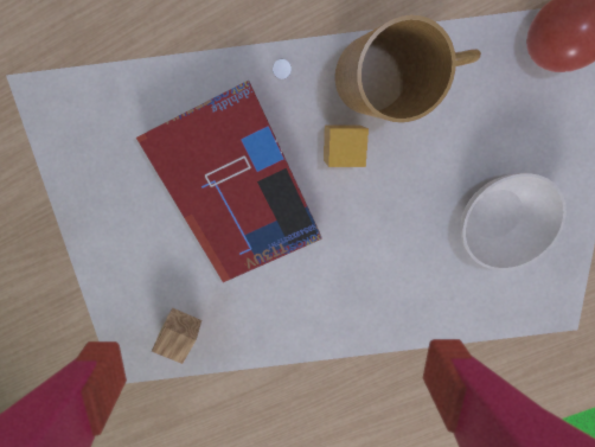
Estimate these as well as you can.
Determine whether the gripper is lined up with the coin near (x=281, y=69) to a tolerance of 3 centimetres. no
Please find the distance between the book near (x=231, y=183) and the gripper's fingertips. roughly 28.0 centimetres
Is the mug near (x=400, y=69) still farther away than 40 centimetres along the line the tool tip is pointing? no
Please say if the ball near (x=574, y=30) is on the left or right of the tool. Right, I think.
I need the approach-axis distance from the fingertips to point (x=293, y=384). Around 28.9 centimetres to go.
